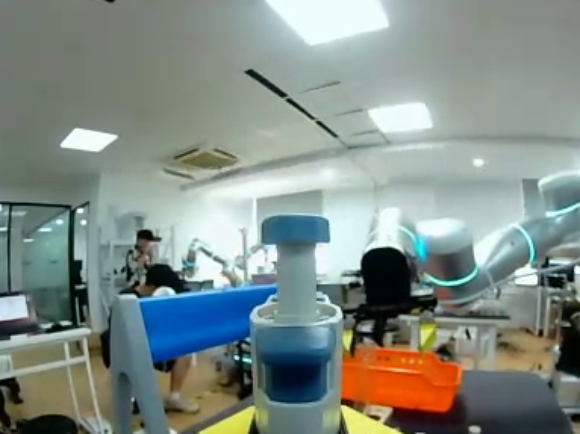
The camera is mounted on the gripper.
Prompt: Give me the range from the camera to point column 79, row 59. In feet, please. Return JSON.
Response: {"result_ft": 6.0}

Prompt: Give me the range from the camera to point column 535, row 298. In feet, please. Return JSON.
Response: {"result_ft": 12.8}

Prompt: Give me the range from the camera to point column 65, row 312. In feet, please. Return JSON.
Response: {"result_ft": 15.2}

Prompt: Give me the range from the camera to point column 279, row 102. In feet, please. Return JSON.
Response: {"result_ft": 9.9}

Prompt: Give me the range from the camera to point column 329, row 32. In feet, please. Return JSON.
Response: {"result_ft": 6.1}

